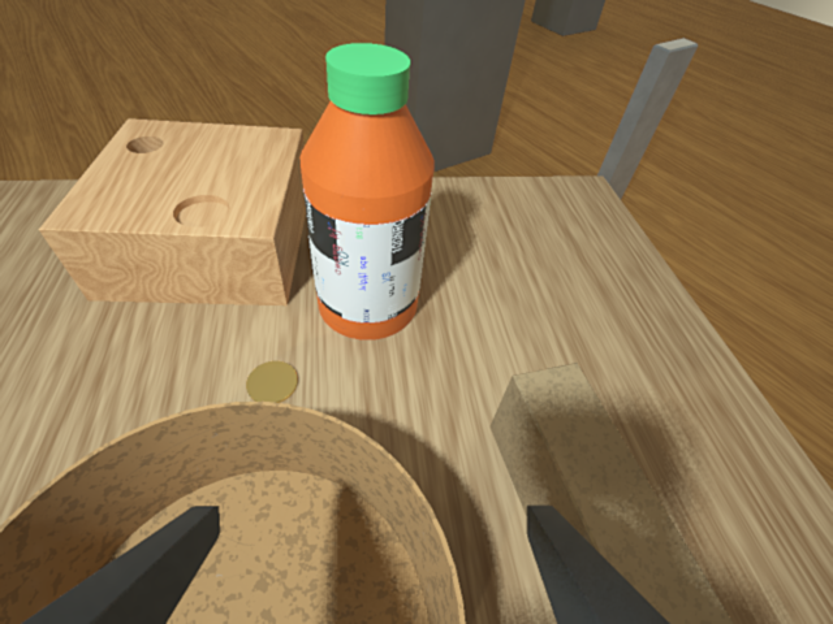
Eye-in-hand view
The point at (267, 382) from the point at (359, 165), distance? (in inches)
4.4 inches.

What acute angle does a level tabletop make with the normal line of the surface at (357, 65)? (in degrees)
90°.

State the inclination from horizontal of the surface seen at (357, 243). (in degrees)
90°.

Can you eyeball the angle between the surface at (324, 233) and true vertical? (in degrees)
0°.

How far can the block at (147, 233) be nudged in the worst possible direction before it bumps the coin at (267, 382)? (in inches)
1.5 inches.

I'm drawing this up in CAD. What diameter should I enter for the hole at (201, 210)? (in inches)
1.0 inches.

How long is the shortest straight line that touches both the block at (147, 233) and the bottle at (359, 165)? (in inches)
0.7 inches.

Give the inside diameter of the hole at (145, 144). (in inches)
0.8 inches.

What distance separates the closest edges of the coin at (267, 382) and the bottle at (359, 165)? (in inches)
1.2 inches.

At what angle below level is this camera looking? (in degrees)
49°.

